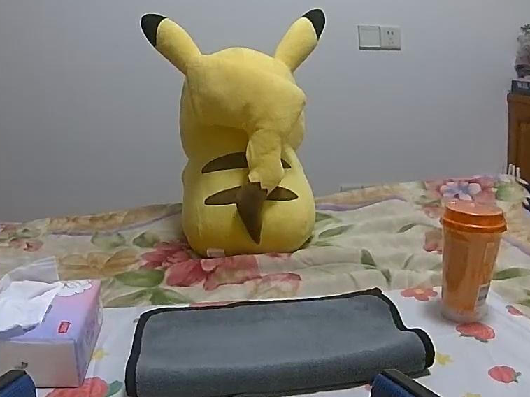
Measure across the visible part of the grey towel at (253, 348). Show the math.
Actual size ≈ 30.8 cm
Edge pixels: (127, 360), (427, 333)
Apparent size = √((427 − 127)² + (360 − 333)²) = 301 px
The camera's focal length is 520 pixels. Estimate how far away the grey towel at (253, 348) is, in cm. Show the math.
Distance = focal length × actual size ÷ apparent size = 520 × 30.8 ÷ 301 = 53.2 cm
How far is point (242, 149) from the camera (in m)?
0.875
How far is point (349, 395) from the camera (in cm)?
47.0
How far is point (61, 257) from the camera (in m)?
0.965
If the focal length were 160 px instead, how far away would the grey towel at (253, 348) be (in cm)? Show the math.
Distance = focal length × actual size ÷ apparent size = 160 × 30.8 ÷ 301 = 16.4 cm
